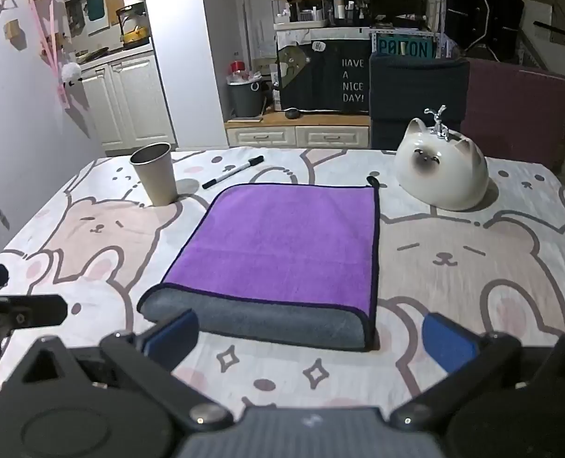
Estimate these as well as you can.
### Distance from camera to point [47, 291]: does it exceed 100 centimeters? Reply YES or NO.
NO

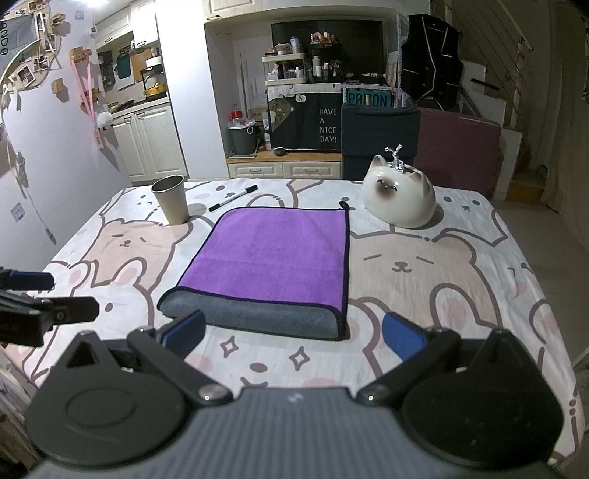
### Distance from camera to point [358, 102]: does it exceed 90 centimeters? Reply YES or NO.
YES

